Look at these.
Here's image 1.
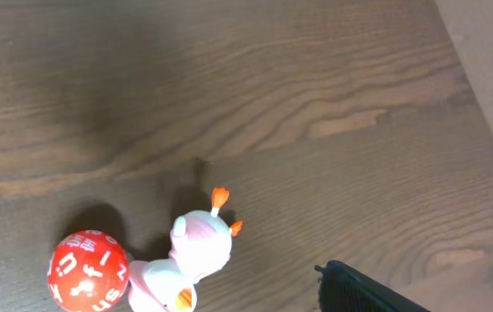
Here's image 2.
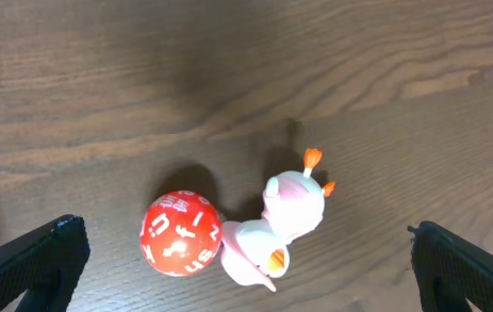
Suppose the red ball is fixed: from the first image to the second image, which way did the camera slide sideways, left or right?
left
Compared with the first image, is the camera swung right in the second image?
no
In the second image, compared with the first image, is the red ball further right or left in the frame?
right
